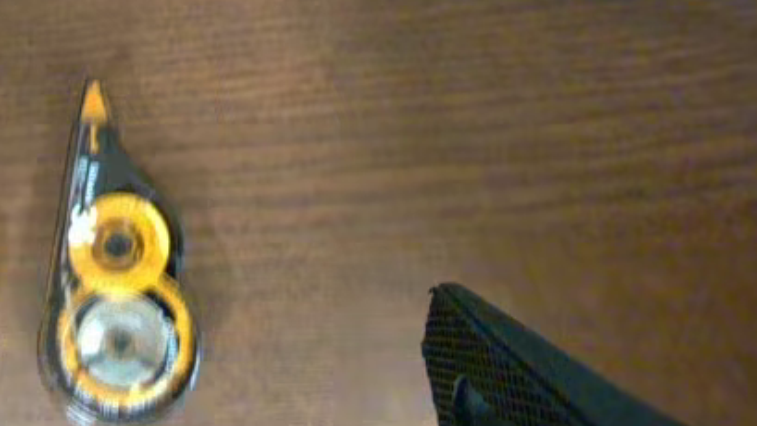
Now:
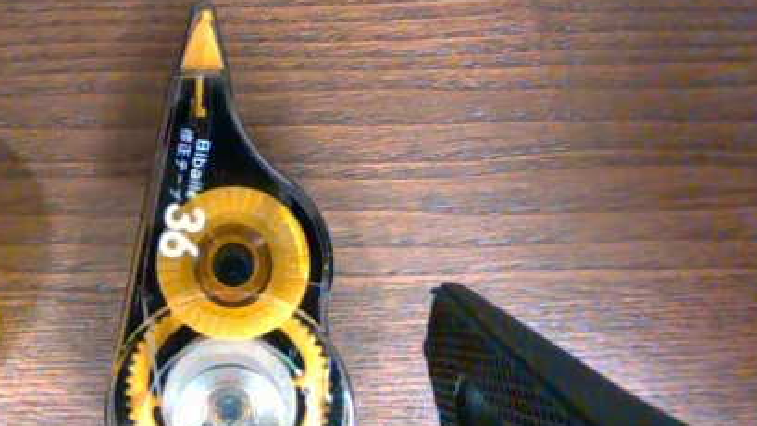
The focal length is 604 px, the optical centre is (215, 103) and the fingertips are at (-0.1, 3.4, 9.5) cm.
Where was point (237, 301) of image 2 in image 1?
[121, 270]
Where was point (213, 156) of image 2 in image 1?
[101, 173]
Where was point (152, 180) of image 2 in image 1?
[64, 193]
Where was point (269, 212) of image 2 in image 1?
[140, 209]
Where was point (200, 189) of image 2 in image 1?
[94, 196]
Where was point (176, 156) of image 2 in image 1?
[78, 175]
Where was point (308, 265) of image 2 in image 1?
[168, 244]
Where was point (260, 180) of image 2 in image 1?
[132, 188]
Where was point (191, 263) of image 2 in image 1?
[90, 246]
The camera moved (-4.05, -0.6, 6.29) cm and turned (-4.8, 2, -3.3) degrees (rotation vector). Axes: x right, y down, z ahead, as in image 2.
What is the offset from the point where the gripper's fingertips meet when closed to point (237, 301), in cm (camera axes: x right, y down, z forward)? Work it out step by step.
In image 1: (121, 270)
Lens distortion: small
With the camera's turn undone = (121, 270) rotated by (4.8, -2, 3.3) degrees = (93, 211)
Disparity in x = 93 - 237 = -144 px
Pixels from centre = 93 - 215 = -122 px
Depth = (focal length × move right - pixels from centre × move ahead) / disparity = (604 × (-4.05) - (-122) × 6.29) / (-144) = (-2446.2 - (-767.38)) / (-144) = -1678.82 / (-144) = 11.7 cm
Right of the camera = (x - centre x) × depth / focal length = (237 - 215) × 11.7 / 604 = 0.4 cm
Down from the camera = (y - centre y) × depth / focal length = (301 - 103) × 11.7 / 604 = 3.8 cm
Offset = (right, down, depth) - fingertips = (0.4, 3.8, 11.7) - (-0.1, 3.4, 9.5) = (0.5, 0.4, 2.2) cm
Is that point where the fingertips would close? no
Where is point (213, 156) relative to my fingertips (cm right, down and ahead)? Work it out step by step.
In image 1: (101, 173)
Lens distortion: small
With the camera's turn undone = (101, 173) rotated by (4.8, -2, 3.3) degrees = (77, 115)
Disparity in x = 77 - 213 = -136 px
Pixels from centre = 77 - 215 = -138 px
Depth = (focal length × move right - pixels from centre × move ahead) / disparity = (604 × (-4.05) - (-138) × 6.29) / (-136) = (-2446.2 - (-868.02)) / (-136) = -1578.18 / (-136) = 11.6 cm
Right of the camera = (x - centre x) × depth / focal length = (213 - 215) × 11.6 / 604 = 0.0 cm
Down from the camera = (y - centre y) × depth / focal length = (156 - 103) × 11.6 / 604 = 1.0 cm
Offset = (right, down, depth) - fingertips = (0.0, 1.0, 11.6) - (-0.1, 3.4, 9.5) = (0.1, -2.4, 2.1) cm
Is that point where the fingertips would close? no
